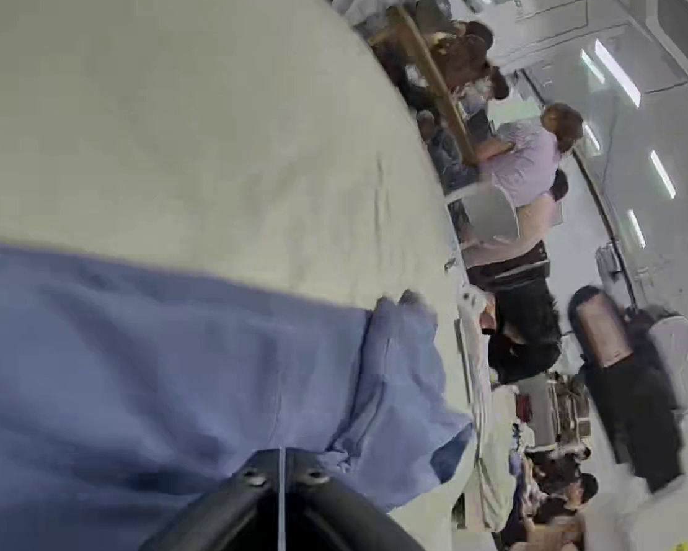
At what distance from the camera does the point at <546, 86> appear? About 2.97 meters
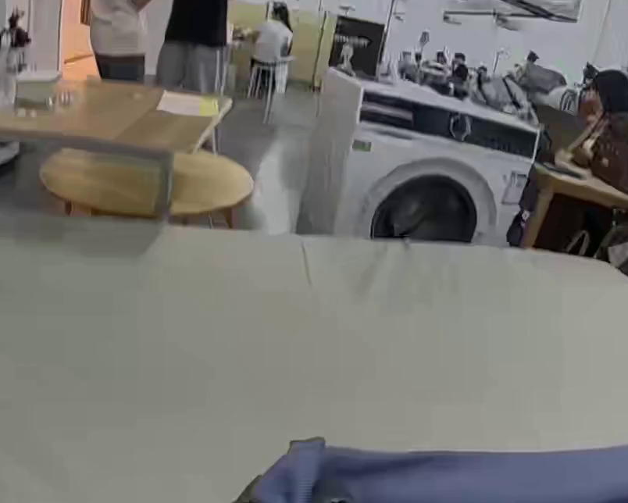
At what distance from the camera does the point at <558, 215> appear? About 2.04 meters
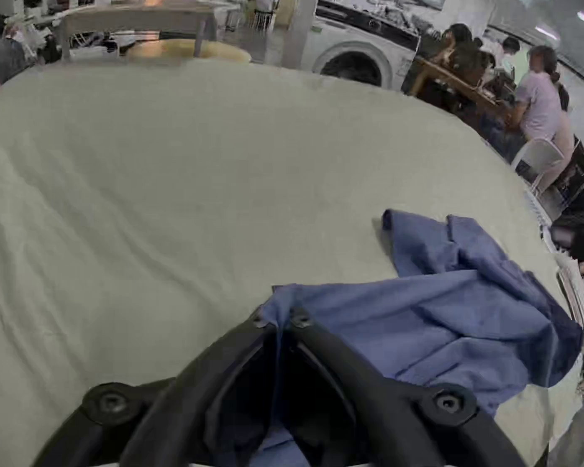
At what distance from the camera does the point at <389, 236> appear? About 0.27 meters
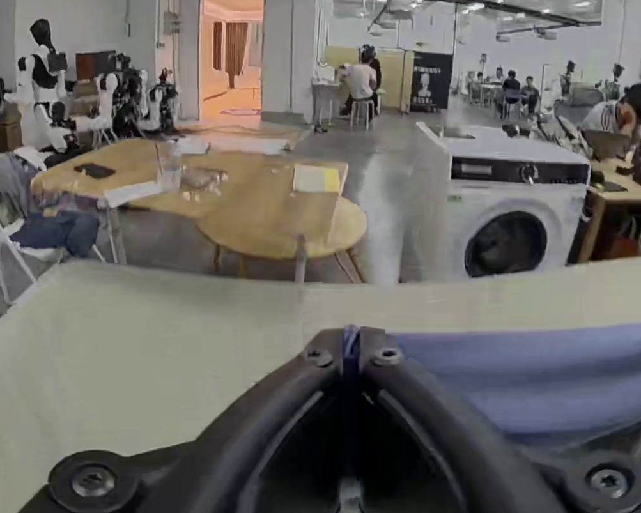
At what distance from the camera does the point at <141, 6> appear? About 4.11 meters
